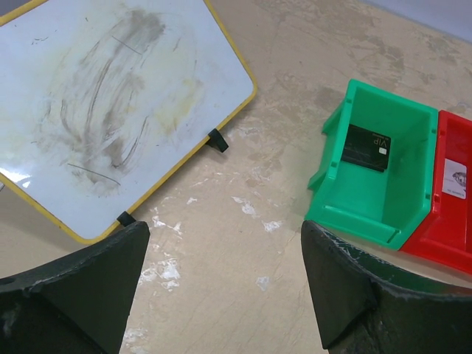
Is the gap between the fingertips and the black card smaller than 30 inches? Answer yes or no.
yes
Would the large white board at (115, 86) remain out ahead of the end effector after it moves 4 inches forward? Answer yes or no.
yes
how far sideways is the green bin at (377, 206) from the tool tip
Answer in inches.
It's 7.8 inches to the right.
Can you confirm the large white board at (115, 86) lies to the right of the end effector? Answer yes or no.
no
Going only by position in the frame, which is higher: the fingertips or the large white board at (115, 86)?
The large white board at (115, 86) is higher in the frame.
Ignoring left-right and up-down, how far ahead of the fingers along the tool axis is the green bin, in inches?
The green bin: 6.0 inches.
